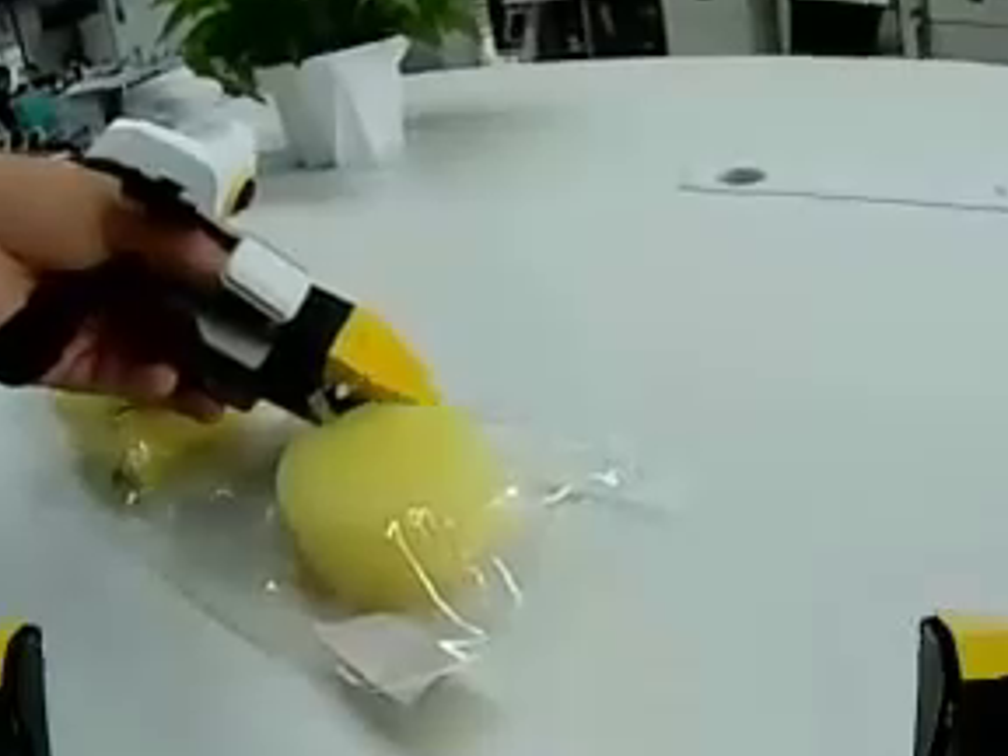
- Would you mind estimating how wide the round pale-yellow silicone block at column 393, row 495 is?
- Best guess: 75mm.
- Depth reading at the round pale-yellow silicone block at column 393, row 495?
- 232mm, roughly.
